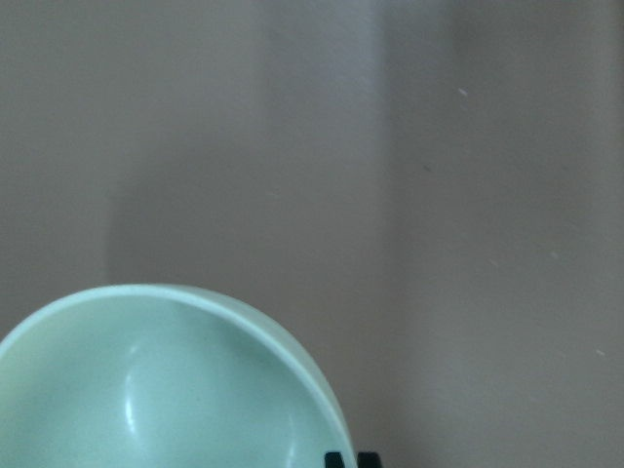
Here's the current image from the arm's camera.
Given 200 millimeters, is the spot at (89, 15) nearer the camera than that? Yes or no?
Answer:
No.
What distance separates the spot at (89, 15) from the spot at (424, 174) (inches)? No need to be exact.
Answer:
Roughly 8 inches.
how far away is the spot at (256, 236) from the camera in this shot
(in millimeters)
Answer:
Roughly 251 millimeters.
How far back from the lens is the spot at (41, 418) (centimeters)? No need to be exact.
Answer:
Roughly 19 centimeters.
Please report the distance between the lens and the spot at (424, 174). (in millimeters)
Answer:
Roughly 238 millimeters.
